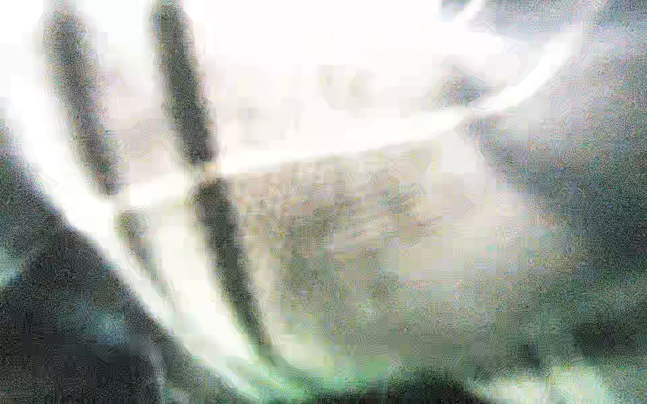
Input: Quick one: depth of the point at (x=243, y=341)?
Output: 77 millimetres
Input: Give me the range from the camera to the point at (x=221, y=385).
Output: 64 millimetres
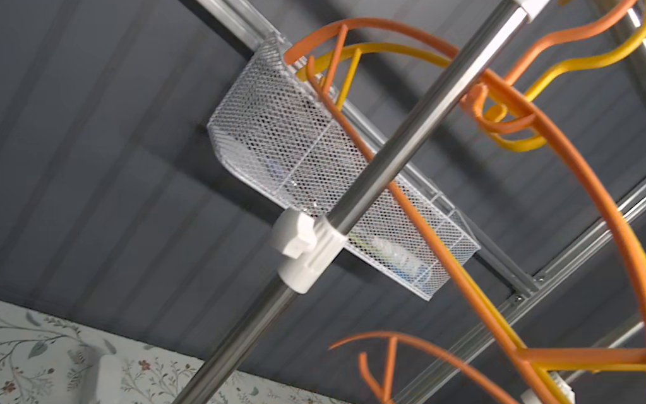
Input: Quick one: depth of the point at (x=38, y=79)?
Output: 434 millimetres
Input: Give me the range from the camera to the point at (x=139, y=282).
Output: 596 millimetres
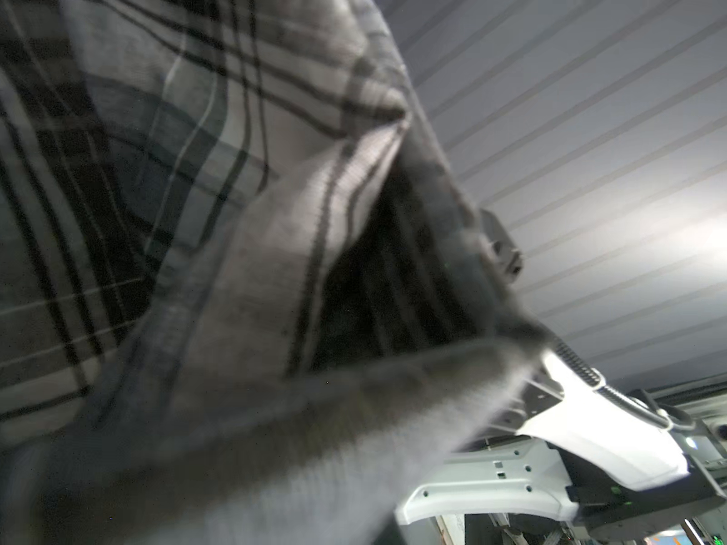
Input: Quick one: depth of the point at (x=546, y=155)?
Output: 490 millimetres
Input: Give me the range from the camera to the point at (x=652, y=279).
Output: 510 millimetres
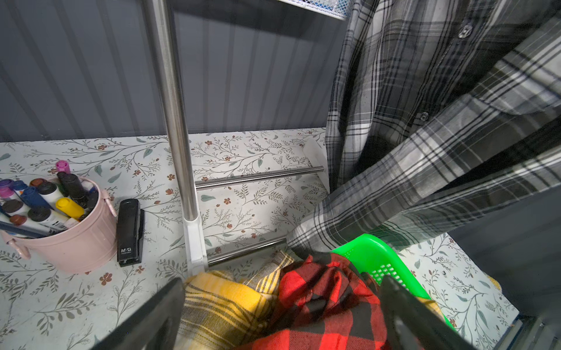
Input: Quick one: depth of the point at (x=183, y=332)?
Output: 220 millimetres
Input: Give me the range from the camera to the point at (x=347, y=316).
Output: 211 millimetres
